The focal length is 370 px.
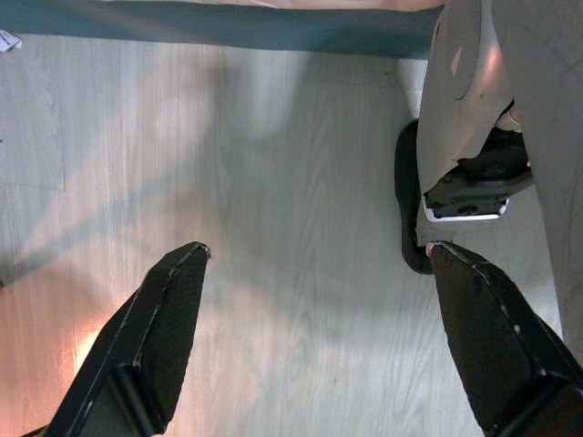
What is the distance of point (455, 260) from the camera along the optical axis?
0.315ft

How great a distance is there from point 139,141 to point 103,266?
19.3cm

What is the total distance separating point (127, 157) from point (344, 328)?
0.389 metres

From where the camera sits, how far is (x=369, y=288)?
52.3 centimetres

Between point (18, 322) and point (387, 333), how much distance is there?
0.558 meters

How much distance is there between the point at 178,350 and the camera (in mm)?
83

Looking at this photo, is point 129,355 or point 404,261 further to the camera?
point 404,261

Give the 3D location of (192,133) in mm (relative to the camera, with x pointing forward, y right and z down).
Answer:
(500, -137, -114)

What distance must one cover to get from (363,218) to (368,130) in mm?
117

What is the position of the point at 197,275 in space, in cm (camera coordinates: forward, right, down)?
(9.9, -2.6, 1.5)

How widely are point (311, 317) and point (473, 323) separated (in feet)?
1.536

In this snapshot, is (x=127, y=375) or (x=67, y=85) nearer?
(x=127, y=375)

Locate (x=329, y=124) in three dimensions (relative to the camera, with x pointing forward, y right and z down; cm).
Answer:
(48.5, 4.5, -12.2)

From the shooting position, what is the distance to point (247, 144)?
0.499 metres

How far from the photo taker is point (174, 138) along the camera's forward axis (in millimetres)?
503

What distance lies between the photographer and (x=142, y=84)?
48.9 cm

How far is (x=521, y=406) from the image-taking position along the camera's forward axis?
0.226 feet

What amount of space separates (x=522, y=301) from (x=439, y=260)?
0.103ft

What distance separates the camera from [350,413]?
577 millimetres

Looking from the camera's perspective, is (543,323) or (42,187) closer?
(543,323)

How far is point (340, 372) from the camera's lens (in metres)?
0.554
